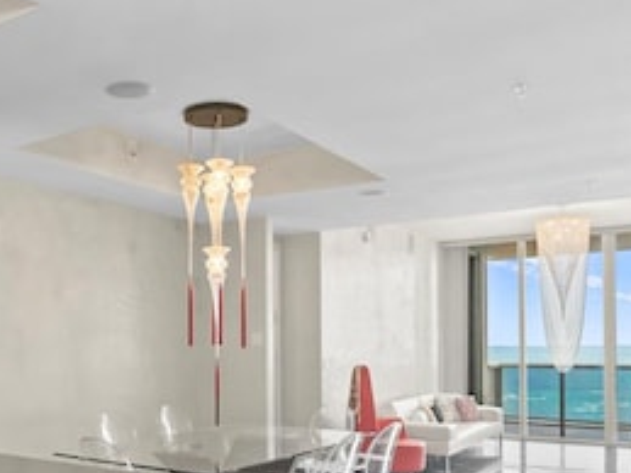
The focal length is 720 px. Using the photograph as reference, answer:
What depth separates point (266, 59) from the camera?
314cm

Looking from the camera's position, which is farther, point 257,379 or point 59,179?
point 257,379

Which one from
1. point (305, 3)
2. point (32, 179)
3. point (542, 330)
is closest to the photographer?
point (305, 3)

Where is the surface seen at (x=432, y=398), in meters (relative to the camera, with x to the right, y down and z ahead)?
(1.27, 1.87, 8.53)

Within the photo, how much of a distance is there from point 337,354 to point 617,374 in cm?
408

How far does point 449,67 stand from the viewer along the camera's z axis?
345cm

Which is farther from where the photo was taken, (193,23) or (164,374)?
(164,374)

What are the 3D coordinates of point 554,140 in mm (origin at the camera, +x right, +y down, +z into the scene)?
(1310, -516, 4706)

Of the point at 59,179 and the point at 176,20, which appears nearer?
the point at 176,20

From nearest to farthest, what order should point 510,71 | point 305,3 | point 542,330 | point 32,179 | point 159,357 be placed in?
point 305,3 → point 510,71 → point 32,179 → point 159,357 → point 542,330

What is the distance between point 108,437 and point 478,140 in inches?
115

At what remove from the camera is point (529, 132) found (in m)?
4.53

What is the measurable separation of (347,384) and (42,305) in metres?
4.36

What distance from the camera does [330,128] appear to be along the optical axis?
4185mm

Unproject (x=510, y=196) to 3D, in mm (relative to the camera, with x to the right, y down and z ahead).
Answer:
(1465, -274, 6316)

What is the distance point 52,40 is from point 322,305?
5.74 meters

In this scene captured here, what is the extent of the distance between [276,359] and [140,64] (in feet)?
18.2

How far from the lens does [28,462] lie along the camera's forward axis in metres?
2.94

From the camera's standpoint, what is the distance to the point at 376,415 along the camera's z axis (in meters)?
7.31

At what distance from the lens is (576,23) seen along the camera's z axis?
3090mm

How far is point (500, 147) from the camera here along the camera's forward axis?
190 inches

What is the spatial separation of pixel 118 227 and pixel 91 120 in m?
2.43

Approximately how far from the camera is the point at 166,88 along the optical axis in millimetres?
3307
